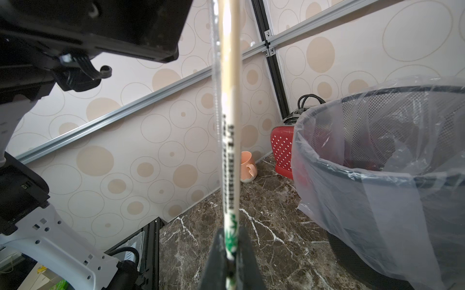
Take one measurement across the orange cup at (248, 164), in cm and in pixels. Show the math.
Real size: about 11.3 cm
Edge pixels: (248, 182), (249, 152)
Apparent size = sqrt((249 - 248)^2 + (182 - 152)^2) = 30 px
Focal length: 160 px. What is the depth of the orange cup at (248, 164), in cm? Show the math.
Depth = focal length * real size / apparent size = 160 * 11.3 / 30 = 60.3 cm
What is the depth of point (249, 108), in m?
0.75
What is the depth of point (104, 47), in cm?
8.1
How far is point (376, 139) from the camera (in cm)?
33.3
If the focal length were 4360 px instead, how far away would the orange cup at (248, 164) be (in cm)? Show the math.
Depth = focal length * real size / apparent size = 4360 * 11.3 / 30 = 1642.3 cm
